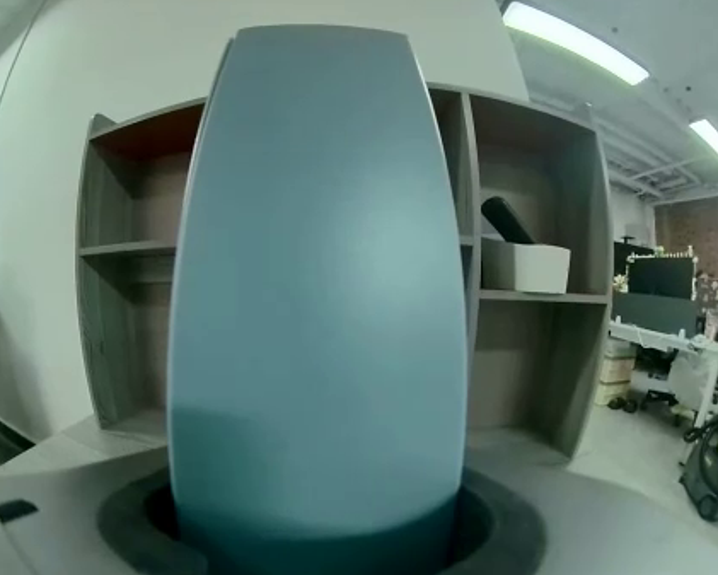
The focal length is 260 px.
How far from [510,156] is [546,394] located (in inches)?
17.84

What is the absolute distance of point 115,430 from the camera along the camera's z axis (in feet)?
0.96

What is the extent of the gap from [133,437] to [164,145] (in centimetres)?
53.6

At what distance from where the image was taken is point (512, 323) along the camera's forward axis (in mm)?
461

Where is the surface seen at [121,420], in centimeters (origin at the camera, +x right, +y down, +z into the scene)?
(-44.8, 25.1, 32.6)

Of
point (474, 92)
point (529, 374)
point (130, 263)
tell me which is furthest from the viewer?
point (529, 374)

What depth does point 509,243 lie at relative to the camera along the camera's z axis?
0.33m

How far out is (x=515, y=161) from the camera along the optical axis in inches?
17.24

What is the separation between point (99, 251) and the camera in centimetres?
27.8

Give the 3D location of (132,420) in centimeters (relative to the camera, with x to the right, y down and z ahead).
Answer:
(-43.2, 25.3, 33.9)

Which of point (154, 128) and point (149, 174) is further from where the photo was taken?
point (149, 174)

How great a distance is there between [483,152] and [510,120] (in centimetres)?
8.8

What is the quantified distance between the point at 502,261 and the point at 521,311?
175mm

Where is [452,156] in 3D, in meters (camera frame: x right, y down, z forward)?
(0.137, -0.188, 0.350)

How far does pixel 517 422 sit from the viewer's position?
0.47m

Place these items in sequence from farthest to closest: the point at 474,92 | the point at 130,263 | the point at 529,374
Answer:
the point at 529,374, the point at 130,263, the point at 474,92

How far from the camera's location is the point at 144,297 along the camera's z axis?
40.3cm

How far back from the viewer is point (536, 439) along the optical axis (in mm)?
402

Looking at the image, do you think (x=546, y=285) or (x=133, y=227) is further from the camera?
(x=133, y=227)

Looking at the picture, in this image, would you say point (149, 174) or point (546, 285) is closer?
point (546, 285)

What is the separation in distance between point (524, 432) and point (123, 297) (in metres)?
0.84

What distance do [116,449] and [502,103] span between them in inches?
30.94

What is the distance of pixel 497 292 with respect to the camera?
0.31 metres
